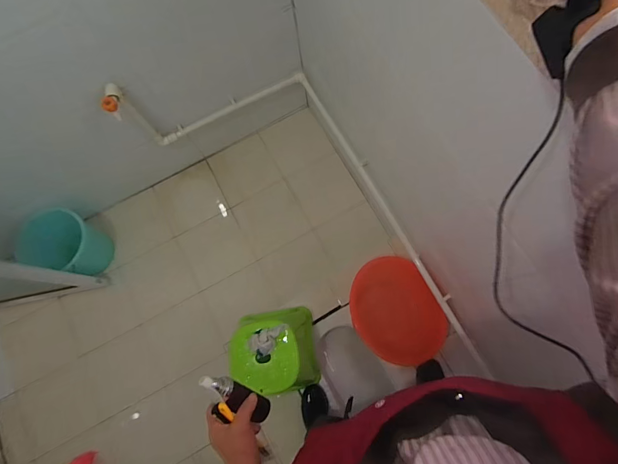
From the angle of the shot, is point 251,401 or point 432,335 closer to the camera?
point 251,401

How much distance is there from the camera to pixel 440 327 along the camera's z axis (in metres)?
1.27

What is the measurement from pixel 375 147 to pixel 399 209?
25.1cm

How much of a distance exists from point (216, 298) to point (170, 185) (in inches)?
24.96

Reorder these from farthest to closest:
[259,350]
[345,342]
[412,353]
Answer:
[345,342]
[412,353]
[259,350]

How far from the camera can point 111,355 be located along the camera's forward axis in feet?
5.69

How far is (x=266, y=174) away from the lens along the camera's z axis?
1.78 m

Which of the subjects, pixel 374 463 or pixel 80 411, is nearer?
pixel 374 463

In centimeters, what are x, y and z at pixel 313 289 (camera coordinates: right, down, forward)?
(2.1, 25.5, 155.1)

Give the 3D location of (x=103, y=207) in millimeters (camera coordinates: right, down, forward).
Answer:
(-1054, -125, 1826)

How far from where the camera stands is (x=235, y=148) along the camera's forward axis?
5.911 feet

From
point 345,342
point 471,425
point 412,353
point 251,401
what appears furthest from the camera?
point 345,342

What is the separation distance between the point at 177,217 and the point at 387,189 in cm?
107.2

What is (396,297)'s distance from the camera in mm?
1272

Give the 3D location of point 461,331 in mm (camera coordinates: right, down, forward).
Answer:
(558, 365, 1249)

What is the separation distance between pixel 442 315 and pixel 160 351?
1.32m

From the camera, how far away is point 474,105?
69.3 cm

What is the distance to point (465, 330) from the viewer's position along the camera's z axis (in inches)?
48.75

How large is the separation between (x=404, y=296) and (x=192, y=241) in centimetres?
108.2

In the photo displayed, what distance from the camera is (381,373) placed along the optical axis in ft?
4.41

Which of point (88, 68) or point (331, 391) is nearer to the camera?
point (331, 391)

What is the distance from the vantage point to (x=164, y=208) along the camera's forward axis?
181.8cm

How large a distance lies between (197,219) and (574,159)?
5.572ft
